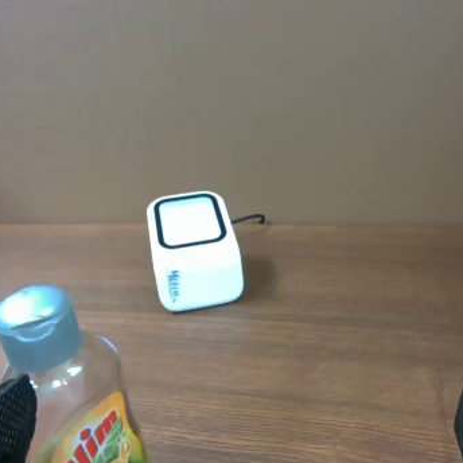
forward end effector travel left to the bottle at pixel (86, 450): 6.3 cm.
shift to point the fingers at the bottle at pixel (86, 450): 7.0 cm to the left, 9.1 cm down.
